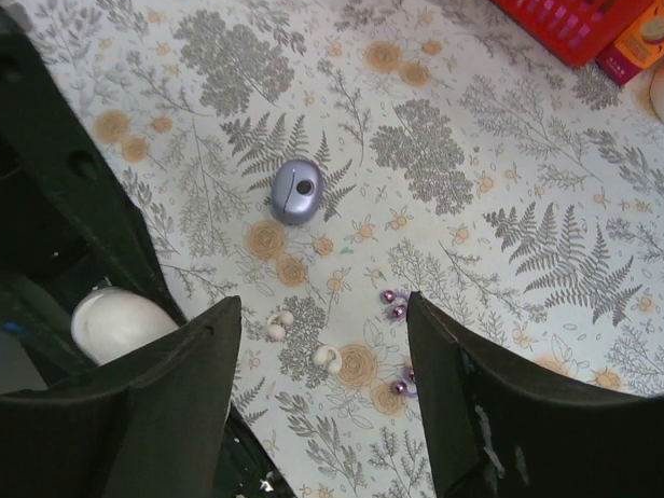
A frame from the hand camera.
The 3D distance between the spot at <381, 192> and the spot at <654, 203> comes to 26.9 cm.
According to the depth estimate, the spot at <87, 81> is 46.8 cm from the camera.
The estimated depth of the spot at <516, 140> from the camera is 43.5 cm.
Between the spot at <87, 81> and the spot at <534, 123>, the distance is 48.7 cm.
